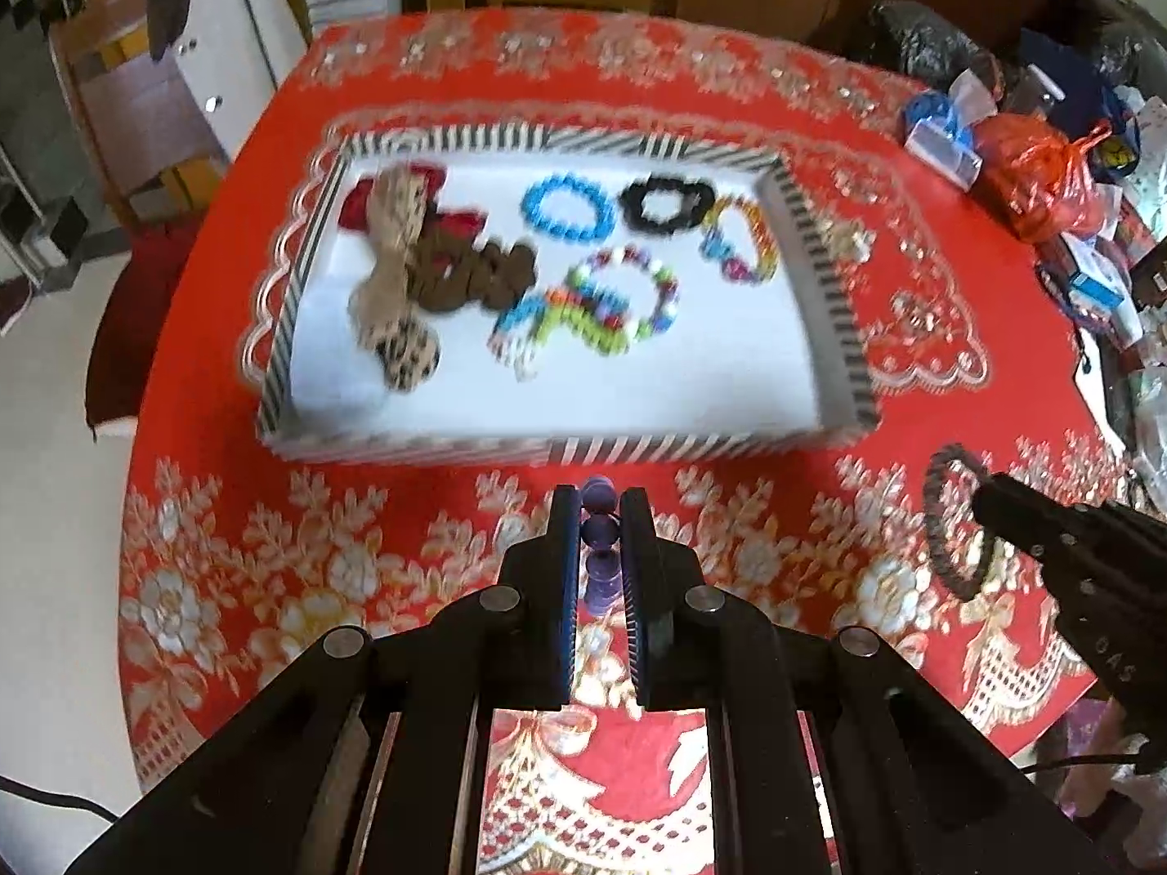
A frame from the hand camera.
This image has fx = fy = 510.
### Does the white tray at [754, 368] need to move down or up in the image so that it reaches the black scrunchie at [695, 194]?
Up.

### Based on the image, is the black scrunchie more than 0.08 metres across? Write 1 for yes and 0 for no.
0

